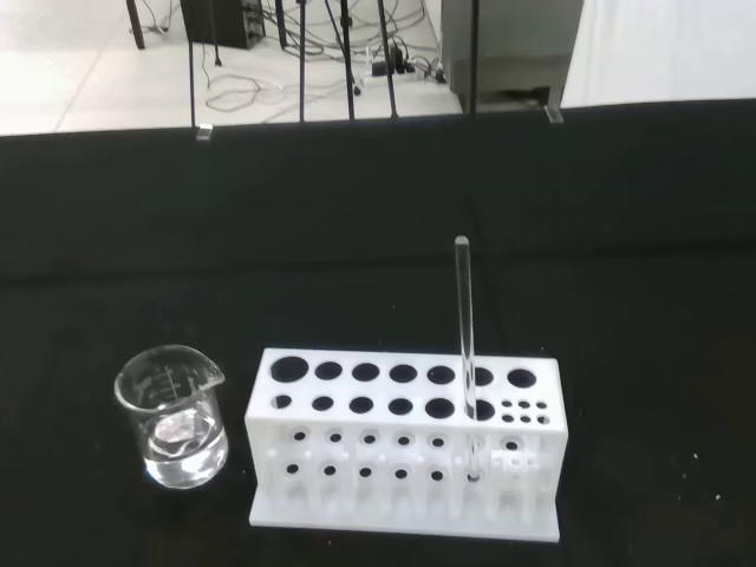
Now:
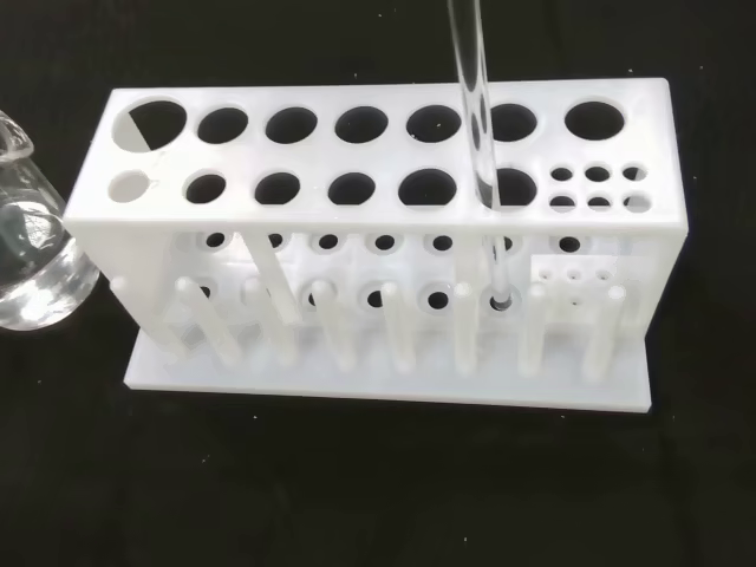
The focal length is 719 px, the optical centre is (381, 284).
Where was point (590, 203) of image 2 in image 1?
[521, 419]
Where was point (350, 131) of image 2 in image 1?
[396, 377]
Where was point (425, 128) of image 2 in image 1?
[436, 377]
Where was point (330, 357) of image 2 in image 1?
[375, 507]
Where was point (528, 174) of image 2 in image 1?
[490, 403]
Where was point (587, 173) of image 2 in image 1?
[519, 404]
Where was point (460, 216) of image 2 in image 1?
[458, 422]
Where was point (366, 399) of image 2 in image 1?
[397, 534]
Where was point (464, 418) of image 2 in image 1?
[455, 545]
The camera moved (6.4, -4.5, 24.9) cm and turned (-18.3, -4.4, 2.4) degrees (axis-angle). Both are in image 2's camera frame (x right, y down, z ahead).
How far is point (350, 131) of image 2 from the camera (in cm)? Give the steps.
Match in image 1: (396, 377)
Lens distortion: small
Corrected for the turn = (396, 377) rotated by (18.3, 4.4, -2.4) degrees = (451, 143)
Shift in x = 451 - 350 = 101 px
Pixels from centre = 451 - 381 = 70 px
Depth = (focal length × move right - pixels from centre × move ahead) / shift = (719 × 6.4 - 70 × 24.9) / 101 = (4601.6 - 1743) / 101 = 2858.6 / 101 = 28.3 cm
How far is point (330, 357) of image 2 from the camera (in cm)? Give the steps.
Match in image 1: (375, 507)
Lens distortion: small
Corrected for the turn = (375, 507) rotated by (18.3, 4.4, -2.4) degrees = (434, 270)
Shift in x = 434 - 330 = 104 px
Pixels from centre = 434 - 381 = 53 px
Depth = (focal length × move right - pixels from centre × move ahead) / shift = (719 × 6.4 - 53 × 24.9) / 104 = (4601.6 - 1319.7) / 104 = 3281.9 / 104 = 31.6 cm
